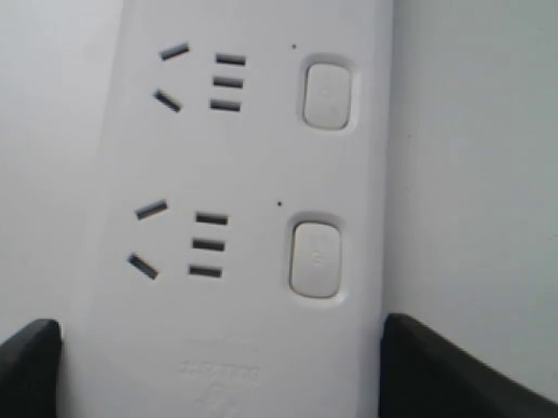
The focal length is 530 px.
Query: As seen by the hand camera, should the hand move up or down to line up on the power strip near (239, 336)? Answer in JSON.
Result: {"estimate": "up"}
